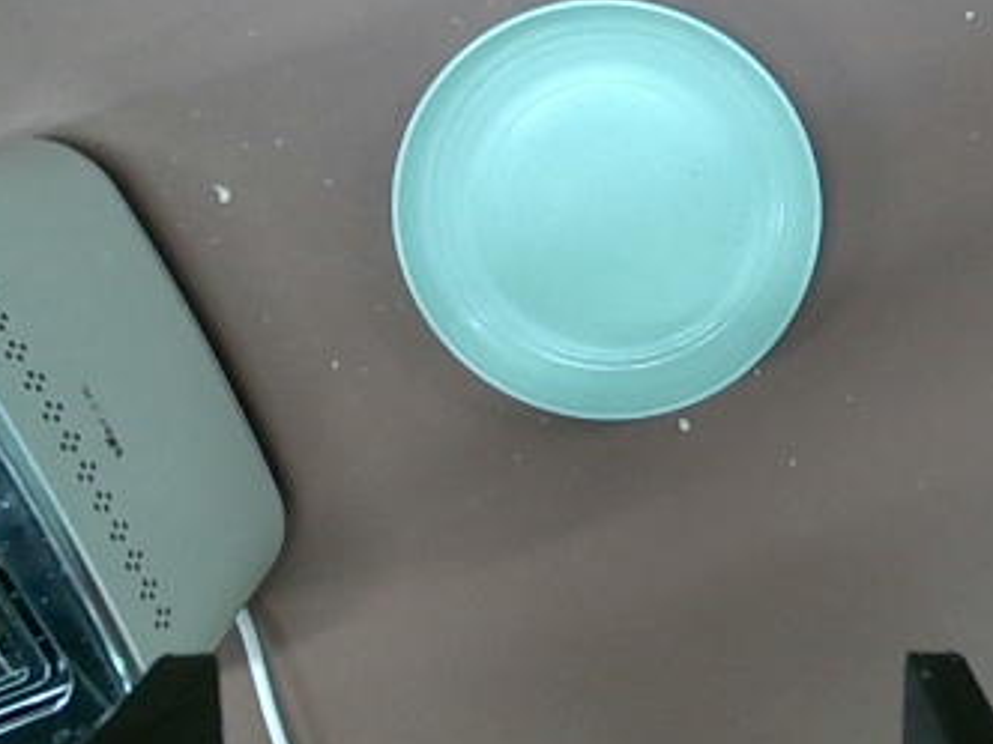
If I tell the robot to shift its gripper rightward in the camera frame, will that help it reach the toaster? Answer in JSON.
=> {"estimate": "no"}
Suppose a hand presses on the camera-view right side of the toaster and shoves it sideways; will the toaster go toward the gripper or away from the gripper? Answer in JSON.
=> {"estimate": "away from the gripper"}
